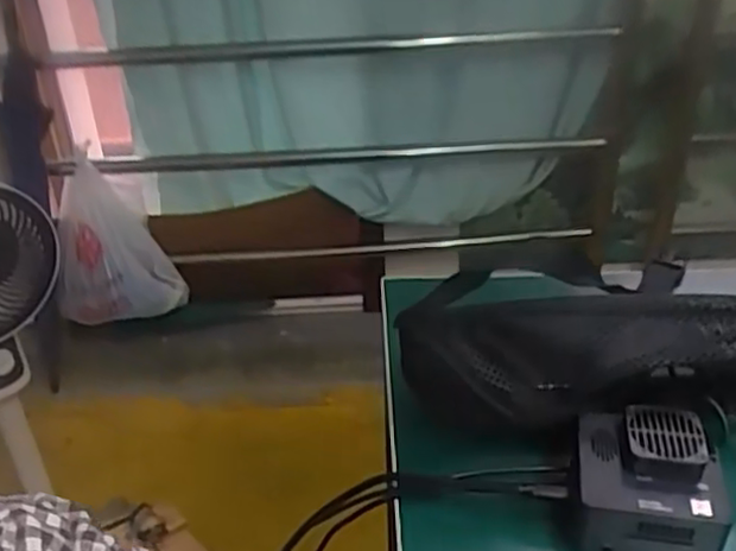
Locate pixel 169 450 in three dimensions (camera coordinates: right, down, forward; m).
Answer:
(-0.457, 0.403, 1.793)

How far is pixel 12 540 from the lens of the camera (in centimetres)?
32.6

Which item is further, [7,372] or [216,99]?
[216,99]

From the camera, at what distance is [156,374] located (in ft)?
5.795

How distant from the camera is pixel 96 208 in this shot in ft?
5.057

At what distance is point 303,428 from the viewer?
1.788m

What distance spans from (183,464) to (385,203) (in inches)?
30.35

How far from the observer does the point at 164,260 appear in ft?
5.198

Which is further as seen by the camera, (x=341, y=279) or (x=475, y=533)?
(x=341, y=279)

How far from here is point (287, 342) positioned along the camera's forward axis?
1724 mm

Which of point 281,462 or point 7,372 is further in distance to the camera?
point 281,462

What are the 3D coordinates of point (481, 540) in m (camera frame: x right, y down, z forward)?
(0.067, 0.156, 0.458)

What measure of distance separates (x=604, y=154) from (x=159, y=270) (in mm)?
899

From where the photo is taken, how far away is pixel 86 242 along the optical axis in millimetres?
1525

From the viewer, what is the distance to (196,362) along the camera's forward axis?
1.758 metres

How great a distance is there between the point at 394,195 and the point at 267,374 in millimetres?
513

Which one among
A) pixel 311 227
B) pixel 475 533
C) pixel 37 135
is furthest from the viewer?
pixel 311 227

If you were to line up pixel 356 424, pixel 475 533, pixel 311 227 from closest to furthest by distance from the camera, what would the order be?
1. pixel 475 533
2. pixel 311 227
3. pixel 356 424

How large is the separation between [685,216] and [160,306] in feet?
3.517

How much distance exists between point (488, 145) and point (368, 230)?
0.310 m

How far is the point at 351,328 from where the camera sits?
1.712m

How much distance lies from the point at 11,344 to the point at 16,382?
0.183 ft

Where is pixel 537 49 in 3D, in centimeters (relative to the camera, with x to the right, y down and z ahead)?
(26.6, -35.6, 122.8)
